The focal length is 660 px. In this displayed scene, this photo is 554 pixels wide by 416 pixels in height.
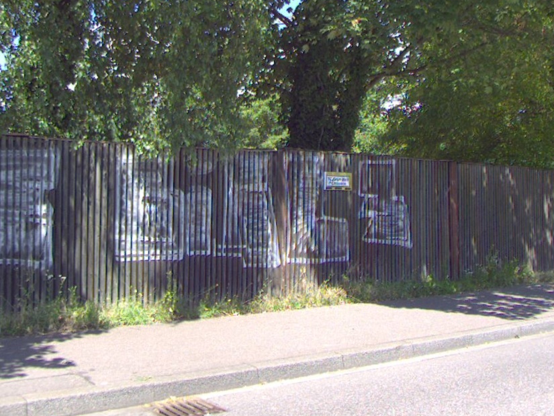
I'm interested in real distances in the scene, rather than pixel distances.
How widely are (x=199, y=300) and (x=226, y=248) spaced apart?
36.4 inches

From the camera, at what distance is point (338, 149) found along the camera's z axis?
32.6 feet

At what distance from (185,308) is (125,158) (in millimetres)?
1835

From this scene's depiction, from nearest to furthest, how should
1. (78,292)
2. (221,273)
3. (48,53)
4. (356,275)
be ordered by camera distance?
(48,53), (78,292), (221,273), (356,275)

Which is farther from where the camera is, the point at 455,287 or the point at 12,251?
the point at 455,287

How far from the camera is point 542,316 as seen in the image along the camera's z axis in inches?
345

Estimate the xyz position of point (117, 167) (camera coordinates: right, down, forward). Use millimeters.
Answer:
(-1896, -466, 7666)

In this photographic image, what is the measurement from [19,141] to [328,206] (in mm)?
4602

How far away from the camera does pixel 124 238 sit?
25.4ft

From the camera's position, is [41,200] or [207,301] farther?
[207,301]

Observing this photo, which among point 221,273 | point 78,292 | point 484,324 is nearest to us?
point 78,292

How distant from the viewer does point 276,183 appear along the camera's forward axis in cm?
902

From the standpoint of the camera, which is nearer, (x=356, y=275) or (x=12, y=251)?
(x=12, y=251)

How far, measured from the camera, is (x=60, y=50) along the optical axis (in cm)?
759

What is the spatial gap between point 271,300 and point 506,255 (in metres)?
5.35

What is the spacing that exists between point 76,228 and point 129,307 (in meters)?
1.08

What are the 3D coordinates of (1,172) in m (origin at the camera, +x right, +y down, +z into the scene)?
(-2.99, -0.37, 6.85)

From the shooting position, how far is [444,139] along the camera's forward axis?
1871cm

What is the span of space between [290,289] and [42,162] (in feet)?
12.2

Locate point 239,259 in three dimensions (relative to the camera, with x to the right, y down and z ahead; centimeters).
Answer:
(-51, 65, 869)

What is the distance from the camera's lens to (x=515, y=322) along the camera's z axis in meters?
8.33

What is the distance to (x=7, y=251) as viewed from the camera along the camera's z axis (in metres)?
6.92

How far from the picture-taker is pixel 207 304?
26.6ft
